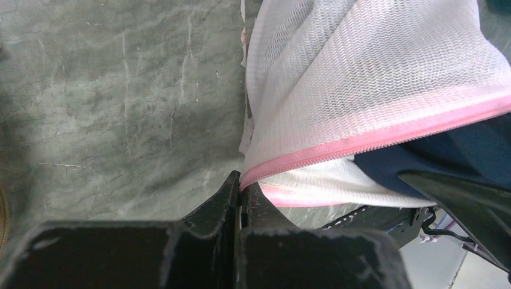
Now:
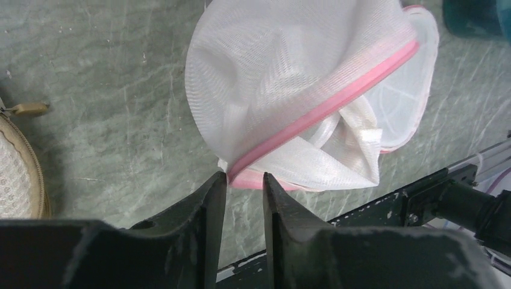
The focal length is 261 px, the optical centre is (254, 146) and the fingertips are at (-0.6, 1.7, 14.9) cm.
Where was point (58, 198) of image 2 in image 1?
[20, 192]
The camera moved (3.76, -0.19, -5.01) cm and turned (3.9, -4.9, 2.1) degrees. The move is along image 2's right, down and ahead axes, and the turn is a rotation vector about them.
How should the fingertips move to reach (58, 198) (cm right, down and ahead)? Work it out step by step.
Match in image 1: (20, 192)
Lens distortion: small
Corrected for the turn = (20, 192) rotated by (-3.9, 4.9, -2.1) degrees = (56, 215)
Parallax in y = 215 - 198 = 17 px
Pixels from centre = 215 - 146 = 69 px
Depth = (focal length · move down - pixels from centre · move ahead) / parallax = (261 · (-0.19) - 69 · (-5.01)) / 17 = (-49.59 - (-345.69)) / 17 = 296.1 / 17 = 17.4 cm
Right of the camera ≈ -13.3 cm
Down from the camera ≈ 3.5 cm
Offset = (right, down, depth) - fingertips = (-13.3, 3.5, 17.4) - (-0.6, 1.7, 14.9) = (-12.7, 1.8, 2.5) cm
Between the fingers? no
